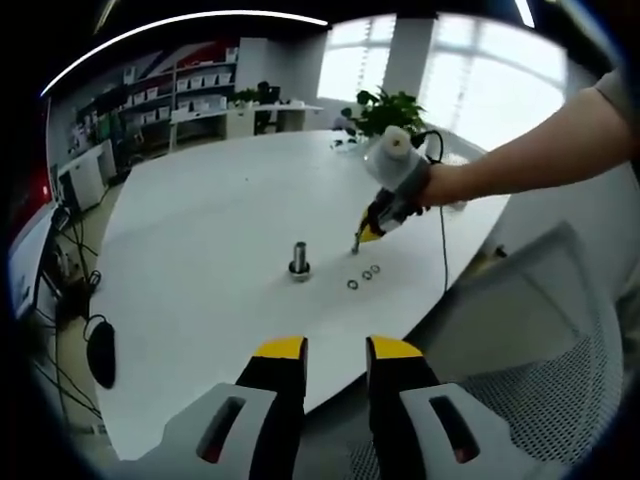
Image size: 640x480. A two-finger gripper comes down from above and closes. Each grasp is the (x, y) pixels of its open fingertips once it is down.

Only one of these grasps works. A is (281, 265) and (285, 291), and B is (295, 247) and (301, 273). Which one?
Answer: B

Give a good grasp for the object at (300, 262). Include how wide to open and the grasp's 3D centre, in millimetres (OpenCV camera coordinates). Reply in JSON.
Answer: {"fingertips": [[289, 257], [310, 261]], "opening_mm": 33, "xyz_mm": [-53, 23, 327]}

